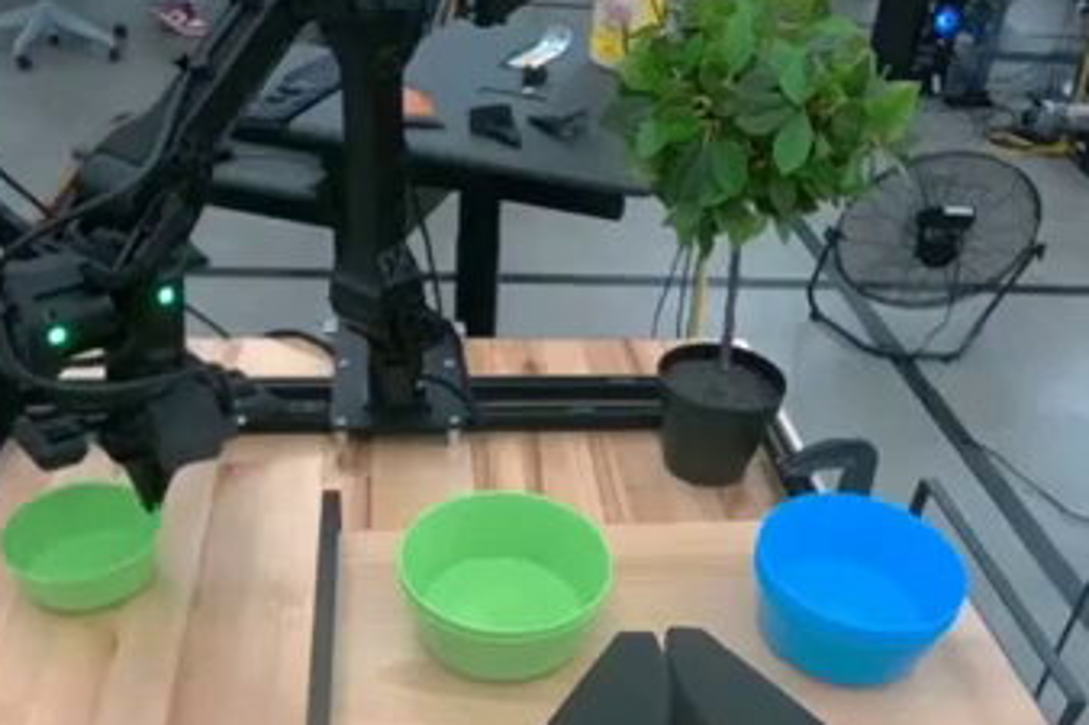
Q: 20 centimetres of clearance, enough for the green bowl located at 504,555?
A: yes
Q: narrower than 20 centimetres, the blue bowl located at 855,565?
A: yes
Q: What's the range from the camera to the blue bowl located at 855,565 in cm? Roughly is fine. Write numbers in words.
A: sixty-three centimetres
